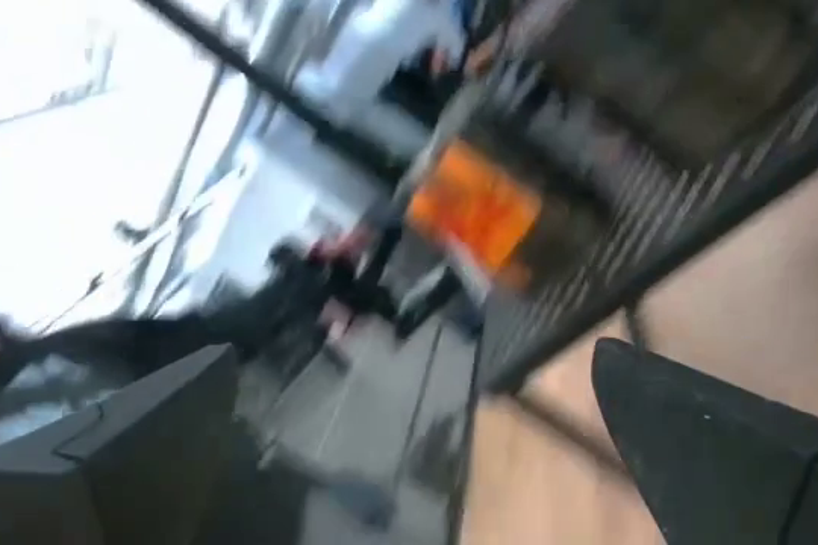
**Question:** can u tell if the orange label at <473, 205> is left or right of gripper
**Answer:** Hmm, right.

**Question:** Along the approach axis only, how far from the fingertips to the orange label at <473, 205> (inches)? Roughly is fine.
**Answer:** I'd say 5 inches.

